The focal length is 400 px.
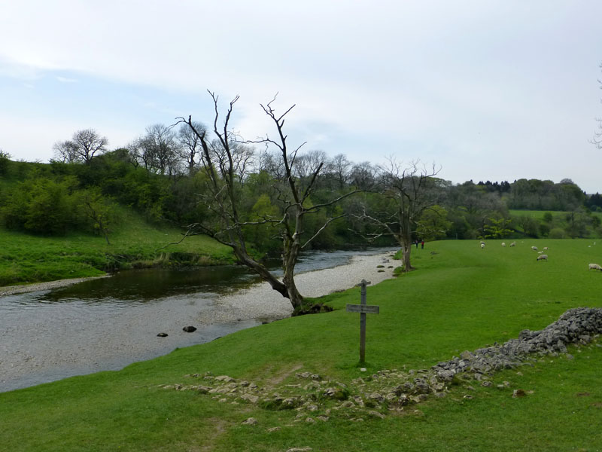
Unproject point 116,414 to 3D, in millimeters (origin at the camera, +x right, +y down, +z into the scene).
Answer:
(-4322, 4410, 9469)

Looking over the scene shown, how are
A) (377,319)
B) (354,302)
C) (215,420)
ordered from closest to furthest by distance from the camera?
(215,420)
(377,319)
(354,302)

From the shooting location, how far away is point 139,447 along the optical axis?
7684 mm

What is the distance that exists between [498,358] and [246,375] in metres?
7.58

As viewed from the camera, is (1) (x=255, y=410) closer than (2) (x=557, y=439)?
No

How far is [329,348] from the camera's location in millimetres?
15188

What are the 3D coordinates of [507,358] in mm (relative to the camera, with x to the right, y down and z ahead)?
(6020, 3849, 11797)

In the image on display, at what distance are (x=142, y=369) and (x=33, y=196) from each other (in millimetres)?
53524

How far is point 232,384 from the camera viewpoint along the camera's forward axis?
11.5 metres

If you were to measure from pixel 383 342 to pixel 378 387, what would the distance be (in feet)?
17.7

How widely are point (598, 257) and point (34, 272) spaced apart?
58.2 m

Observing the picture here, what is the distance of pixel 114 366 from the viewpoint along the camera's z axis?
17.4 m

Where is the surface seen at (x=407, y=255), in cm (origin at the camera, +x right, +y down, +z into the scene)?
(1120, 305, 4256)

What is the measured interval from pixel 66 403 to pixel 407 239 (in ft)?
117

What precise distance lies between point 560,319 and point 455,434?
9604 mm

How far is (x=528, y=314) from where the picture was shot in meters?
18.7

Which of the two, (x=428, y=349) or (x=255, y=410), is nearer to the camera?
(x=255, y=410)

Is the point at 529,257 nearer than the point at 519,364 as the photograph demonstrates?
No

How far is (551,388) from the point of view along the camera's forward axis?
32.8 ft

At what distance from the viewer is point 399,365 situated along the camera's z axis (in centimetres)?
1250

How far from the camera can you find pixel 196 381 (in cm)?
1232

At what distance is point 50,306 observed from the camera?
28188mm

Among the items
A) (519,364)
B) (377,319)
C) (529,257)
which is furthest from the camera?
(529,257)
